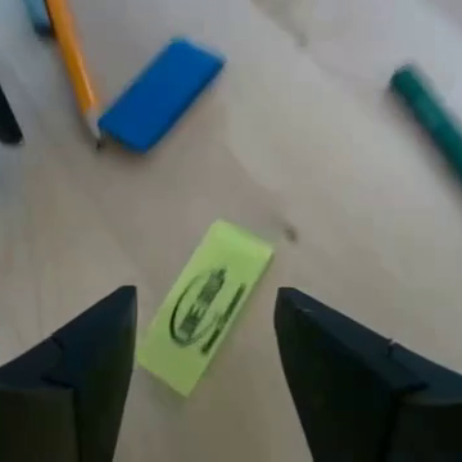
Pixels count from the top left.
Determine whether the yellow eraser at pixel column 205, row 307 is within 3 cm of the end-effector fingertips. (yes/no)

yes

